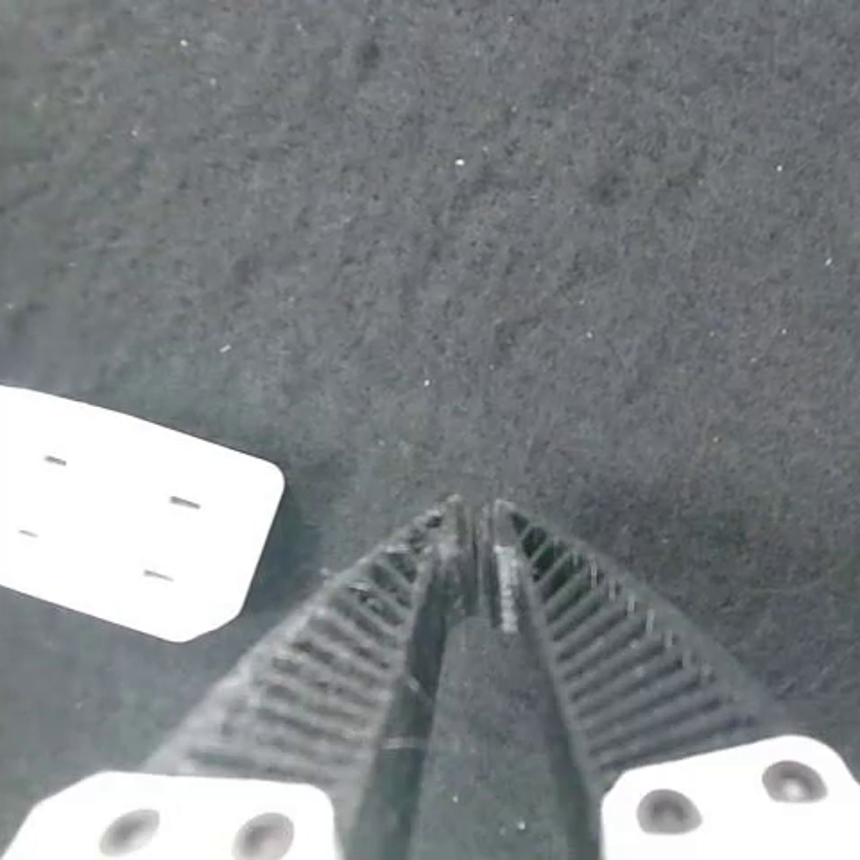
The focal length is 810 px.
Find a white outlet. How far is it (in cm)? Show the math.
Position in the image: (126, 520)
Edge pixels: (76, 609), (137, 419)
Apparent size = sqrt((137 - 76)**2 + (609 - 419)**2) = 200 px
Real size ~ 3.1 cm
Depth = focal length * real size / apparent size = 810 * 3.1 / 200 = 12.6 cm
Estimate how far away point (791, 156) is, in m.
0.150
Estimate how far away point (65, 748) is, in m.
0.141
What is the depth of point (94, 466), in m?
0.127
